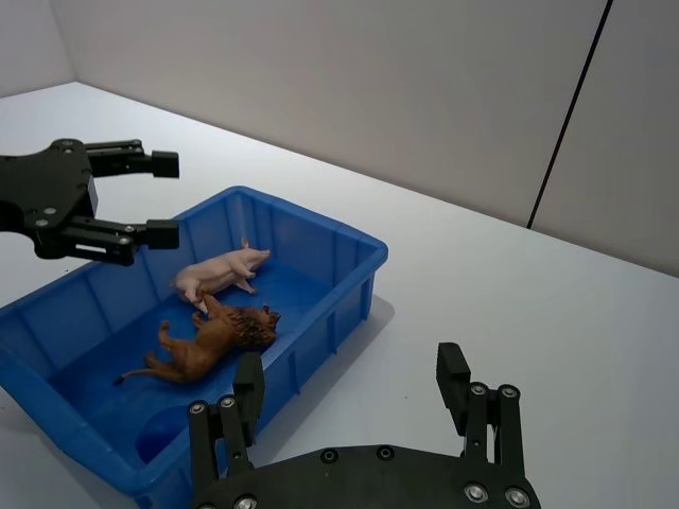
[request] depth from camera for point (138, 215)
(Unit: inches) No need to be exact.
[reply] Approximately 20 inches
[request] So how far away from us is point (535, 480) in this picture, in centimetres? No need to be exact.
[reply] Approximately 26 centimetres
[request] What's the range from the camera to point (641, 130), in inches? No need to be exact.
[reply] Approximately 15 inches
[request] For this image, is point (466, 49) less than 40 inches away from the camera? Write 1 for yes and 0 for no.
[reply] 1
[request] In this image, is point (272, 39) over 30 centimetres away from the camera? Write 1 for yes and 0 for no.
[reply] 1
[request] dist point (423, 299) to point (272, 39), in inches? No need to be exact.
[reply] Approximately 16 inches
